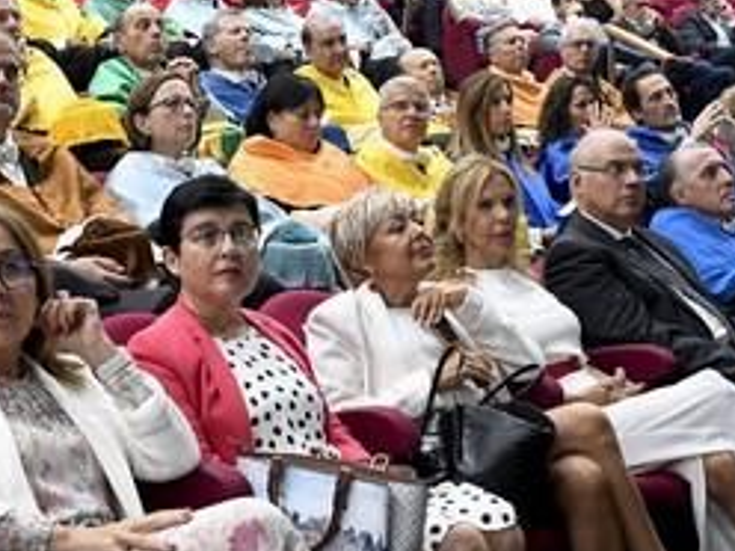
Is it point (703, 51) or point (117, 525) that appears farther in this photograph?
point (703, 51)

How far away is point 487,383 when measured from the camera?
266 centimetres

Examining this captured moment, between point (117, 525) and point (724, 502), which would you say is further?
point (724, 502)

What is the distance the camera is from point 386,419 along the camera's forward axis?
248 cm

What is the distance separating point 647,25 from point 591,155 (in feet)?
17.2

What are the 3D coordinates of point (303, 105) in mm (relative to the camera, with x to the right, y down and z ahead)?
(-160, -422, 4010)

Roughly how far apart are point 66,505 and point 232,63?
3.24 meters

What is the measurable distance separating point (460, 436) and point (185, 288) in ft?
1.55

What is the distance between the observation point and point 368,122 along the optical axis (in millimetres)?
5467

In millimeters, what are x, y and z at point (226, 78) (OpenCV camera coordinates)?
(-439, -613, 5012)

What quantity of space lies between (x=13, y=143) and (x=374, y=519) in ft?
5.06

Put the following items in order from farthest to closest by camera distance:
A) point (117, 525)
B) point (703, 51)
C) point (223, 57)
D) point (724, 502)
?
point (703, 51) → point (223, 57) → point (724, 502) → point (117, 525)

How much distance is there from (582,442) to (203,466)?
72 cm

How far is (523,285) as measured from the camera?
3057 mm

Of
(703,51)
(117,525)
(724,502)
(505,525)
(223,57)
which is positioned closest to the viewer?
(117,525)

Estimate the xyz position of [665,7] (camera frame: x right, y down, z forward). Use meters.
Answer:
(1.72, -1.56, 9.61)

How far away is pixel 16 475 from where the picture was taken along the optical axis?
184 centimetres

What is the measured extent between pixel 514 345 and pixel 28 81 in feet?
6.84

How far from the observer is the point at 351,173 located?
4143mm

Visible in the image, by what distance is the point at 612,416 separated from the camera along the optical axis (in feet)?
9.16

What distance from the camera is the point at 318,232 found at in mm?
3441

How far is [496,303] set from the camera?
2.98 meters
